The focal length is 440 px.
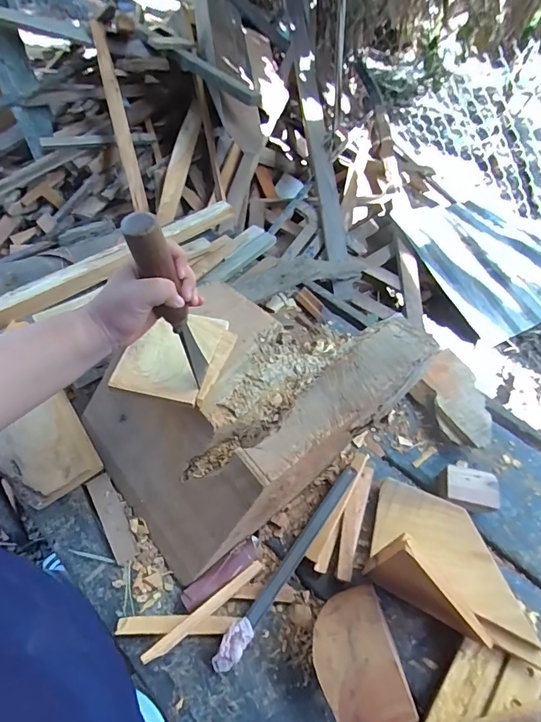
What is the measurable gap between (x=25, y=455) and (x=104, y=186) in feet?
4.203

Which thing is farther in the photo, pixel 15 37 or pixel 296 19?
pixel 296 19

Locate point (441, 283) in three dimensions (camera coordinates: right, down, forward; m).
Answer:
(0.622, -0.280, 1.609)

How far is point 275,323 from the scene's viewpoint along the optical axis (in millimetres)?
671

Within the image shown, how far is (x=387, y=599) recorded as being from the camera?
60.0 cm

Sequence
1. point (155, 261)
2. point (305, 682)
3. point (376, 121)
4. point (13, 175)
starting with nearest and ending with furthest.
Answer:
point (155, 261), point (305, 682), point (13, 175), point (376, 121)

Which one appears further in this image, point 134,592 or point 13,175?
point 13,175

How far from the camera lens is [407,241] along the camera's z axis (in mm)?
1647

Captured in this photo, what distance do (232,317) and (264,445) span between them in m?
0.214

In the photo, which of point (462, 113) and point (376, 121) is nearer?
point (376, 121)

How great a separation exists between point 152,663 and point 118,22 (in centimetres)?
165.8

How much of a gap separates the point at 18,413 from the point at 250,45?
1.780m

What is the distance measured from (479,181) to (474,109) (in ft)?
1.011

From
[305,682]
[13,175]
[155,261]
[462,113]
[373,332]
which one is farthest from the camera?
[462,113]

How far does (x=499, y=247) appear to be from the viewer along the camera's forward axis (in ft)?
5.595

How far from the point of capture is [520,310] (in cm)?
158.4

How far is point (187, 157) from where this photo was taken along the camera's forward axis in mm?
1591

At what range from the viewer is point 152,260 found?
15.33 inches

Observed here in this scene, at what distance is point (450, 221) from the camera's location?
5.664 ft

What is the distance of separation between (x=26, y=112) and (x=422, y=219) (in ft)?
4.892

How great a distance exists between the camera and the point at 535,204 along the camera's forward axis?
1.879 m

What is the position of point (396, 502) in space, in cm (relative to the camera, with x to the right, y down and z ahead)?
(18.3, 20.6, 64.6)

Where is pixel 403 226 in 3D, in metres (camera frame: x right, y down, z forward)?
(0.497, -0.503, 1.654)
